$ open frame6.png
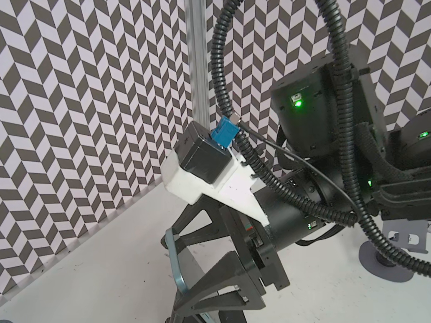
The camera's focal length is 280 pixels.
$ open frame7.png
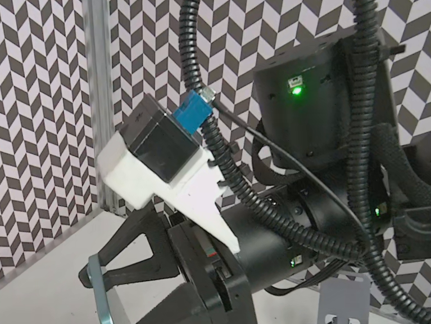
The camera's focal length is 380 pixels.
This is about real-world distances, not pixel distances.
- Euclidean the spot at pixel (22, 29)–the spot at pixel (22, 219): 27.8 centimetres
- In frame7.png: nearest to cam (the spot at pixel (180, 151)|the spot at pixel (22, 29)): the spot at pixel (180, 151)
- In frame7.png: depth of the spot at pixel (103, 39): 69.6 centimetres
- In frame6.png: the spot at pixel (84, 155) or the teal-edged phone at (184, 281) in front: the teal-edged phone at (184, 281)
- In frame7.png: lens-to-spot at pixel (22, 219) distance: 59.7 centimetres
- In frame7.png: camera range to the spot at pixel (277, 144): 24.2 centimetres
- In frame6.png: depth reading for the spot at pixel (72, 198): 51.2 centimetres
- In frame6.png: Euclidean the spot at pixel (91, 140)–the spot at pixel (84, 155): 2.9 centimetres
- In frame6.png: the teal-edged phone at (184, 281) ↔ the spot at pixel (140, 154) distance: 42.2 centimetres
